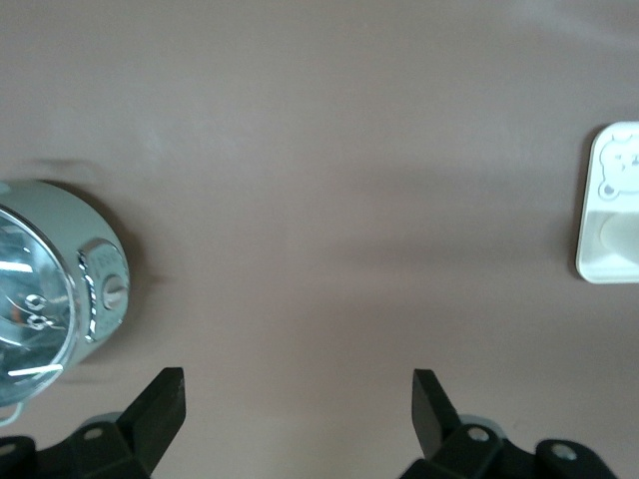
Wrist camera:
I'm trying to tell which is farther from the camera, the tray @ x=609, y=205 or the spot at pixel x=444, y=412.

Probably the tray @ x=609, y=205.

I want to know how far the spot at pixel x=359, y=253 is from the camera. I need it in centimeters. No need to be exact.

Roughly 54 cm.

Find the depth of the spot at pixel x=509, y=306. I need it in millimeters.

I'd estimate 566 mm.

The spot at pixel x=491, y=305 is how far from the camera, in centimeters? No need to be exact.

Its depth is about 56 cm.

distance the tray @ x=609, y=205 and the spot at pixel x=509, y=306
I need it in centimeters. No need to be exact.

Just about 20 cm.

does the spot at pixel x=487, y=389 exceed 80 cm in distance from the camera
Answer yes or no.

no

